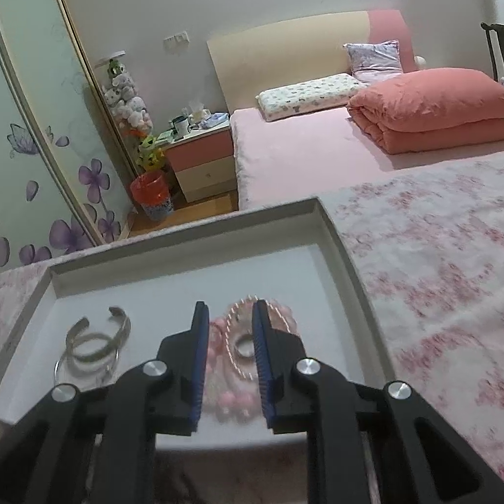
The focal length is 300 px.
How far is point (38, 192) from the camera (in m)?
1.27
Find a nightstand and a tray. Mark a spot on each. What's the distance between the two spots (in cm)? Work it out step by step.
Nightstand: at (199, 157), depth ≈ 193.4 cm
Tray: at (286, 252), depth ≈ 27.7 cm
Gap across the image ≈ 59.6 cm
Depth gap = 193.4 − 27.7 = 165.7 cm
Distance = √(gap across the image² + depth gap²) = √(59.6² + 165.7²) = 176.1 cm
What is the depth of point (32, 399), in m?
0.21
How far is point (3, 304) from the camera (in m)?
0.36
